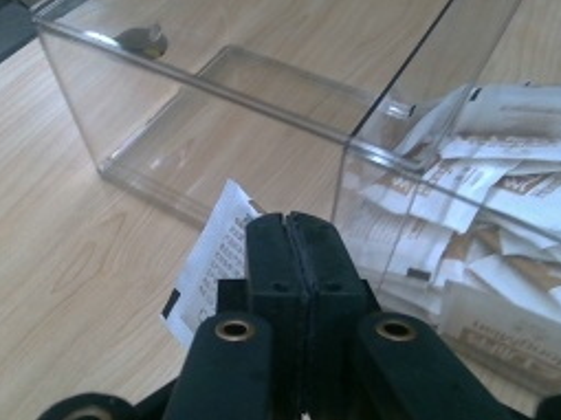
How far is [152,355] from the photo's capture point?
0.228 meters

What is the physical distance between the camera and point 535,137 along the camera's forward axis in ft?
0.832

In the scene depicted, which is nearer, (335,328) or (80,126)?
(335,328)

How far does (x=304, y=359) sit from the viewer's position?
82 mm

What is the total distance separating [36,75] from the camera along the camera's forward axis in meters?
0.355

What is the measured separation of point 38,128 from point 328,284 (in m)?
0.305

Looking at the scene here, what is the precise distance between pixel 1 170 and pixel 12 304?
0.103 m

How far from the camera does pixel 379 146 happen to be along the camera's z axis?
0.166m

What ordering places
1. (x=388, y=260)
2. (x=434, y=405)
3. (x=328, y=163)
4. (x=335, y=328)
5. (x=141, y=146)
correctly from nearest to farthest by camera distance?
(x=434, y=405)
(x=335, y=328)
(x=328, y=163)
(x=388, y=260)
(x=141, y=146)

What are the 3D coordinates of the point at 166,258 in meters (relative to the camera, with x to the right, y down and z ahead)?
(-0.064, 0.027, 0.262)

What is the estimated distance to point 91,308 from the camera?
0.241 metres

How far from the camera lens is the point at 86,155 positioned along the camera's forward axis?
308mm

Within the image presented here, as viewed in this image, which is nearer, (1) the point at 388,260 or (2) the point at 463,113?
(1) the point at 388,260

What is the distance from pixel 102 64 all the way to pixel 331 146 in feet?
0.368

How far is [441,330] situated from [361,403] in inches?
6.52

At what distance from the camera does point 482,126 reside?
256 mm

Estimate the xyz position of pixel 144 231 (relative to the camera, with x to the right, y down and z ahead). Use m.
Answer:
(-0.079, 0.013, 0.271)

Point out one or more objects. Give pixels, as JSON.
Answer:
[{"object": "white printed sachet", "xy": [212, 258]}]
